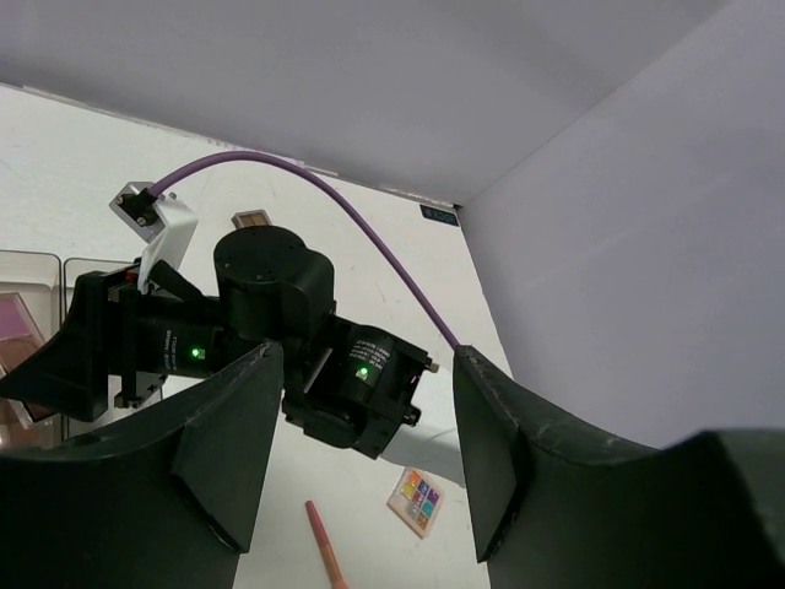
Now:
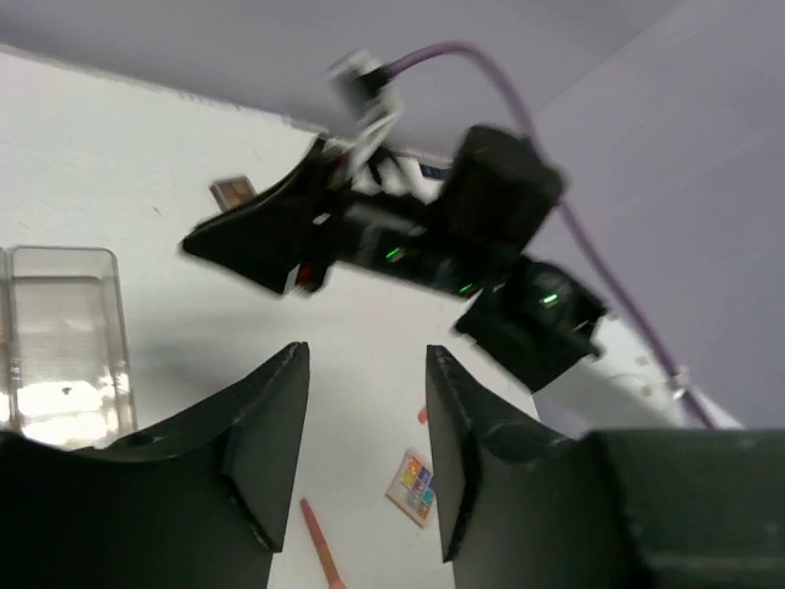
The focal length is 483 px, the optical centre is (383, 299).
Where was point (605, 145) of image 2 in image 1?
[588, 187]
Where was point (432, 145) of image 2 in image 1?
[431, 189]
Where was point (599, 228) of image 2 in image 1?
[586, 262]
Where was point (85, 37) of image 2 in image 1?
[132, 91]
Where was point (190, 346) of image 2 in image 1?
hidden
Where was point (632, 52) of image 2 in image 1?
[609, 106]
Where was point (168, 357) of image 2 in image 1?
hidden
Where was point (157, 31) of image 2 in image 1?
[193, 86]
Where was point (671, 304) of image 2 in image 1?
[655, 331]
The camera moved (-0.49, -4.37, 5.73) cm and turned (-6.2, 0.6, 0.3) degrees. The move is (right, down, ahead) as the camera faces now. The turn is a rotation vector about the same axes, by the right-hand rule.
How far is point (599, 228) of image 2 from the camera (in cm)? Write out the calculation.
Same point in image 1: (586, 262)
Lens distortion: small
Corrected for the turn = (586, 262) rotated by (6.2, -0.6, -0.3) degrees = (583, 208)
Shift in y = 208 - 228 = -20 px
Pixels from centre = 208 - 299 = -91 px
Depth = (focal length · move down - pixels from centre · move ahead) / shift = (483 · (-4.37) - (-91) · 5.73) / (-20) = (-2110.71 - (-521.43)) / (-20) = -1589.28 / (-20) = 79.5 cm
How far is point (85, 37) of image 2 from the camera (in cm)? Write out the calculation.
Same point in image 1: (132, 91)
Lens distortion: small
Corrected for the turn = (132, 91) rotated by (6.2, -0.6, -0.3) degrees = (110, 26)
Shift in x = 110 - 85 = 25 px
Pixels from centre = 110 - 383 = -273 px
Depth = (focal length · move right - pixels from centre · move ahead) / shift = (483 · (-0.49) - (-273) · 5.73) / 25 = (-236.67 - (-1564.29)) / 25 = 1327.62 / 25 = 53.1 cm
